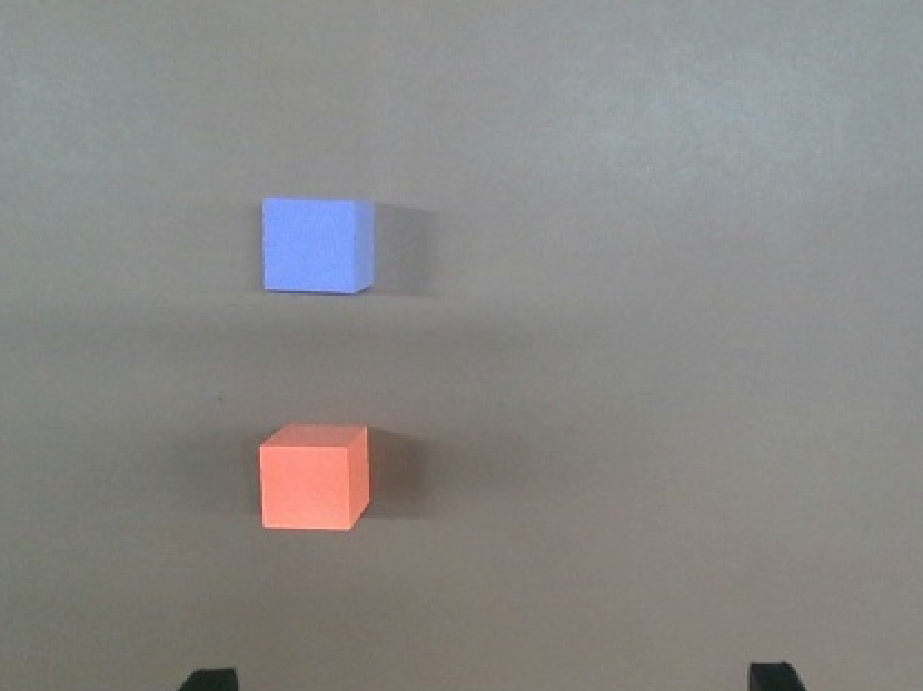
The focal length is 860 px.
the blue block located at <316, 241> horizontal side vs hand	left
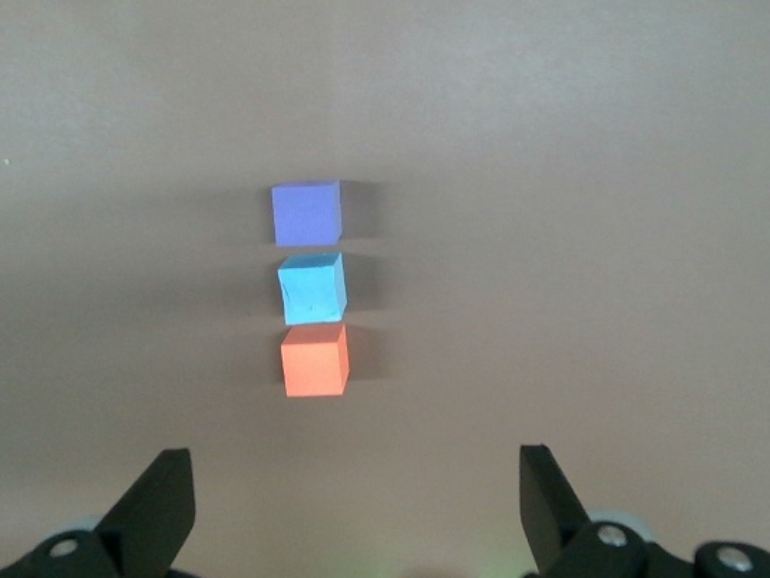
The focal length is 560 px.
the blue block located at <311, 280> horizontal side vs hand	left
